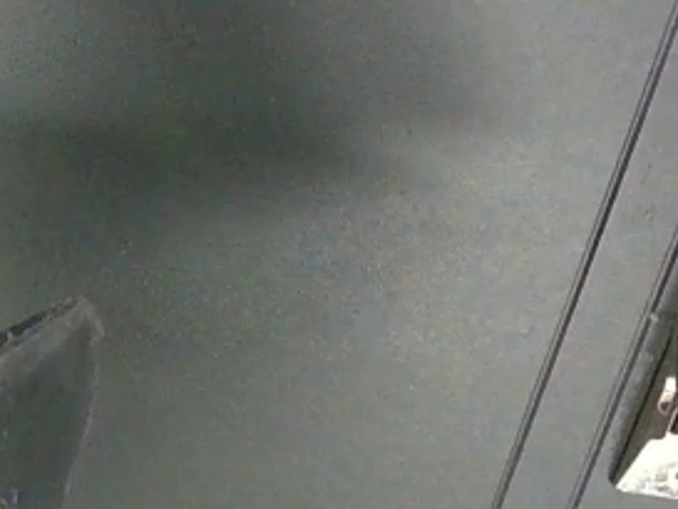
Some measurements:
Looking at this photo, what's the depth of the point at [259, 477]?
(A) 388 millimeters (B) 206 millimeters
B

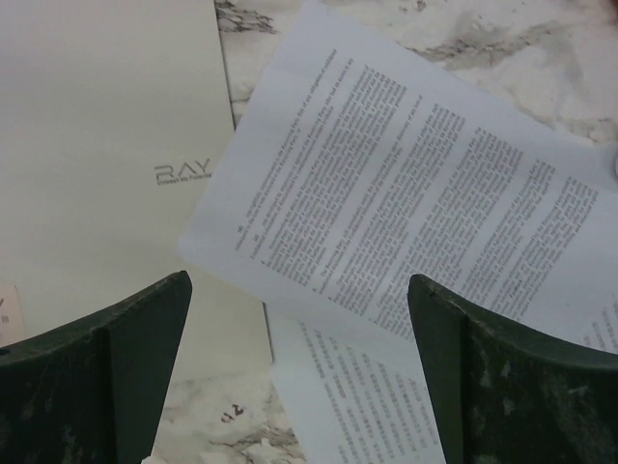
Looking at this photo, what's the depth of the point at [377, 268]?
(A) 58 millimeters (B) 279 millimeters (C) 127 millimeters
B

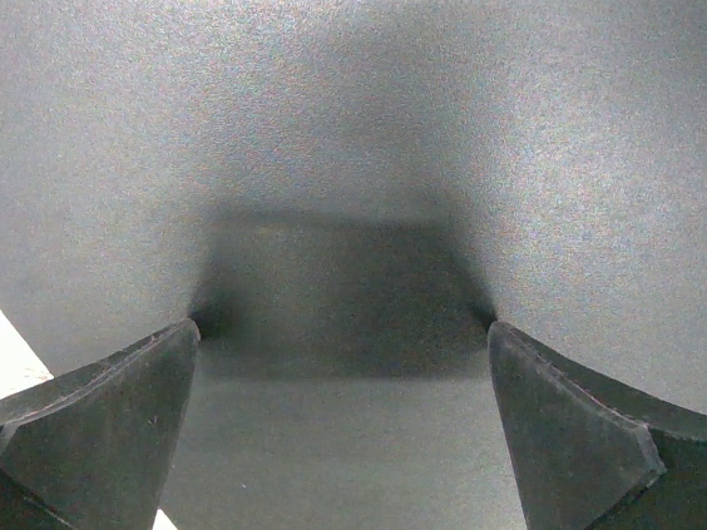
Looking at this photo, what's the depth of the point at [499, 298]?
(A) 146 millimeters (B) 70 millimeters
A

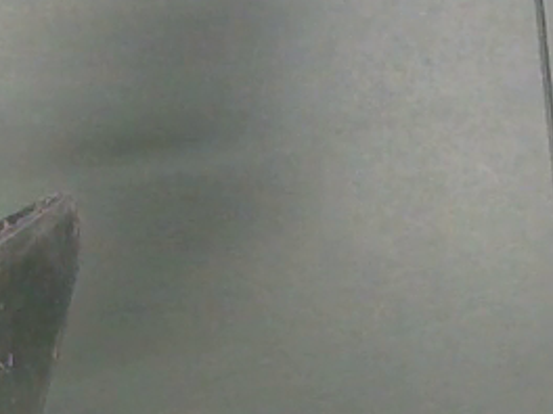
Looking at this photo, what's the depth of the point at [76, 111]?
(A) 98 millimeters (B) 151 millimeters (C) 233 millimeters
C

